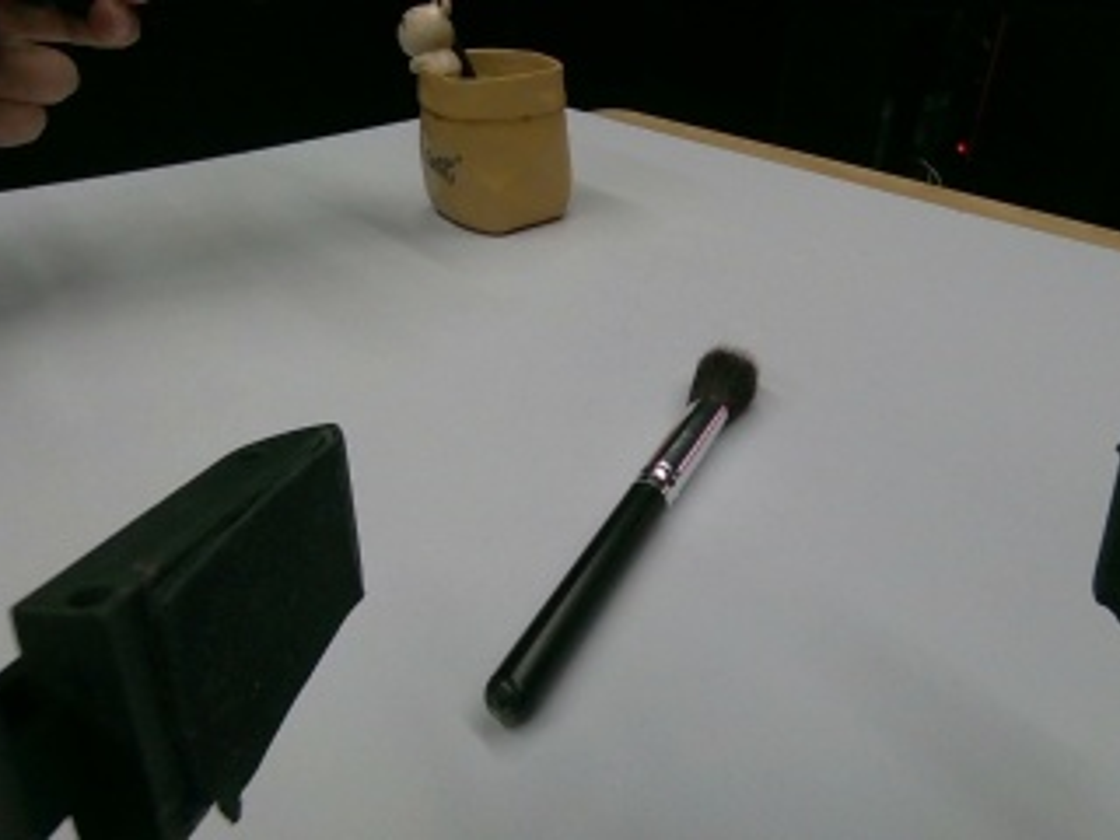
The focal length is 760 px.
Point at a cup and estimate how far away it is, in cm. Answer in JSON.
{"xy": [495, 141], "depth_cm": 36.9}
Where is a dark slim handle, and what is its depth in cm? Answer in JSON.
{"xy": [540, 652], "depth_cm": 16.3}
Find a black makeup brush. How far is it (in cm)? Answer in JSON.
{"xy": [722, 393], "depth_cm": 24.3}
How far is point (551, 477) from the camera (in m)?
0.23
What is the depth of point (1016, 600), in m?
0.19
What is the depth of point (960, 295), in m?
0.34
